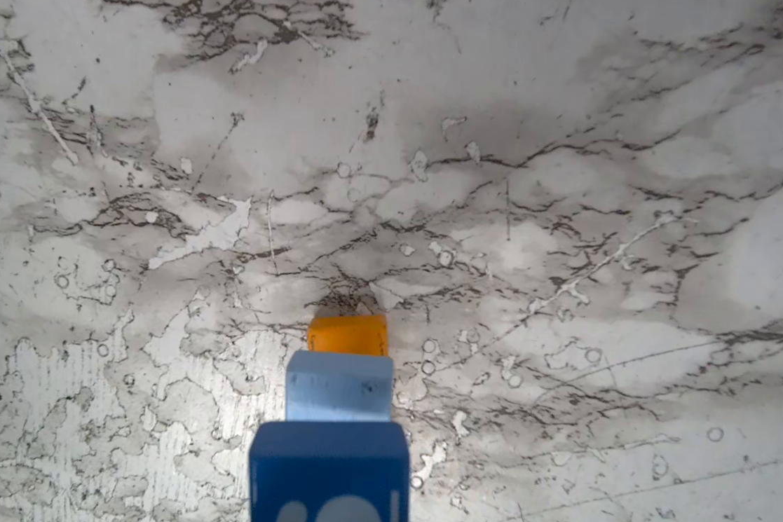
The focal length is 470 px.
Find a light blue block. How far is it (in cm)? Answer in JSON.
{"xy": [340, 387], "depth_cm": 12.4}
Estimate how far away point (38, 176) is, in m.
0.184
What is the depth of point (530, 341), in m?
0.175
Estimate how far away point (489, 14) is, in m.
0.154
